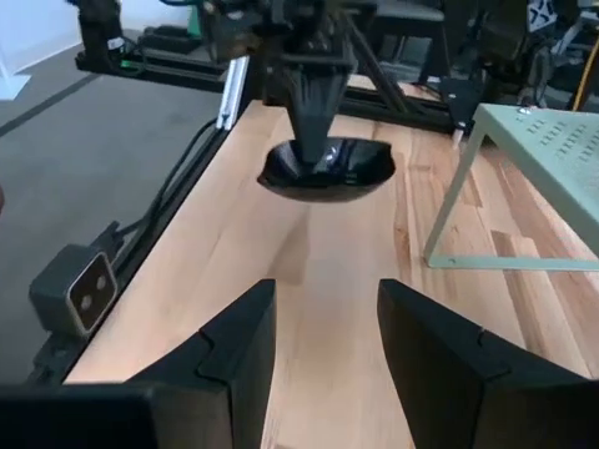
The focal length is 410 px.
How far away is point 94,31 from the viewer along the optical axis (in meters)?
0.595

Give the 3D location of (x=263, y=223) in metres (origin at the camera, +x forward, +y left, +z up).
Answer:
(0.392, 0.034, 0.001)

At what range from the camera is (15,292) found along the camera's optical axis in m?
1.222

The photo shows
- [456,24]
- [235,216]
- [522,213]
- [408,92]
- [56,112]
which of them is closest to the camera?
[235,216]

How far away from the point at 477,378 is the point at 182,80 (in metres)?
0.645

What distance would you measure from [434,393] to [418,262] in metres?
0.313

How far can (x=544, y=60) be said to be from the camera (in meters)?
0.506

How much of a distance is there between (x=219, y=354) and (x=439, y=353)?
38mm

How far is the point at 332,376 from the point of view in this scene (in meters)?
0.277

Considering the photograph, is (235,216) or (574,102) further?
(574,102)

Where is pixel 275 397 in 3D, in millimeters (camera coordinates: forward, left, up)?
(261, 16, -112)

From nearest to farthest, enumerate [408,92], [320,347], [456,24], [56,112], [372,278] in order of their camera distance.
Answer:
[320,347] → [372,278] → [408,92] → [456,24] → [56,112]

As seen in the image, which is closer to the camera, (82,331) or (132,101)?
(82,331)

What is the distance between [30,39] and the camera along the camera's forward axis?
2.534m

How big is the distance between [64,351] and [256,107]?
42.3 centimetres

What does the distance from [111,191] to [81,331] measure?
1.543 meters

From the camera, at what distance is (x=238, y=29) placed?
0.875 feet

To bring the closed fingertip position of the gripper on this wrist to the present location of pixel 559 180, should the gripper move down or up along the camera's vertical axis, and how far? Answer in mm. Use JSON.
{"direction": "up", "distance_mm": 42}

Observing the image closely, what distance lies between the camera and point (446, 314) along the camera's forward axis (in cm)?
8.2

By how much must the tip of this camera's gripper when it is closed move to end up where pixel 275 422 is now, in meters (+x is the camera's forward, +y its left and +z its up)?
(0.140, 0.024, -0.104)

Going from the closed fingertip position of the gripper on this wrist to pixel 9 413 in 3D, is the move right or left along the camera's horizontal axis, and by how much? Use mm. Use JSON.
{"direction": "left", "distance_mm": 35}

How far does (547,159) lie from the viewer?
0.229m

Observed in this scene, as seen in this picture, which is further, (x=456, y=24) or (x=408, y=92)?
(x=456, y=24)

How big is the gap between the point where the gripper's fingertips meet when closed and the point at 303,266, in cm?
24.6

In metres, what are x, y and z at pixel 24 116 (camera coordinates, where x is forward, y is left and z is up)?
(2.044, 1.415, 0.554)

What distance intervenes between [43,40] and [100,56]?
2644 mm

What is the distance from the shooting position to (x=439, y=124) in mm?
585
